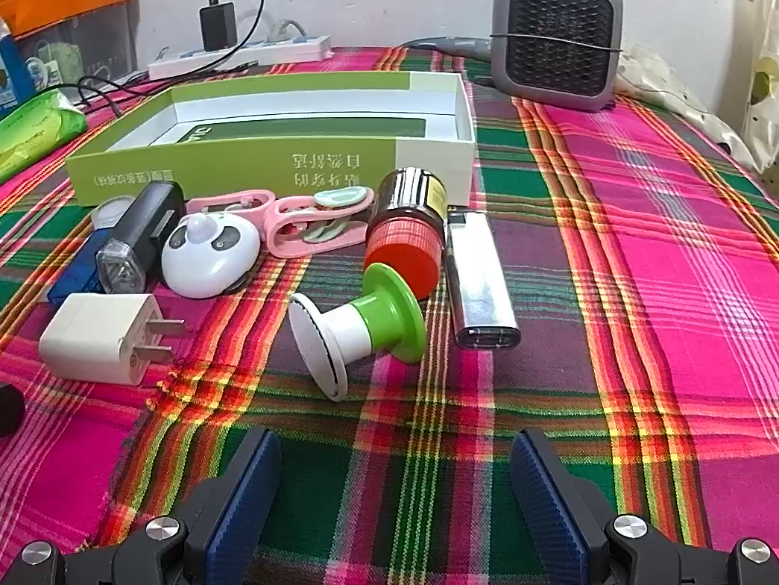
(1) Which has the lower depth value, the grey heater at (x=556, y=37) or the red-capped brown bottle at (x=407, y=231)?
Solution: The red-capped brown bottle.
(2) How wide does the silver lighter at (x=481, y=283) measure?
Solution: ~0.8 inches.
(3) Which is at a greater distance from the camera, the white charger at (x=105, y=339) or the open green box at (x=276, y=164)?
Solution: The open green box.
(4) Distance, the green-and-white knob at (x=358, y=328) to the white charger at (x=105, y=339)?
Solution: ~3.4 inches.
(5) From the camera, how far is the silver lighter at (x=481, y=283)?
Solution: ~6.6 inches.
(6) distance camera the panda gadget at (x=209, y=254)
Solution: ~6.7 inches.
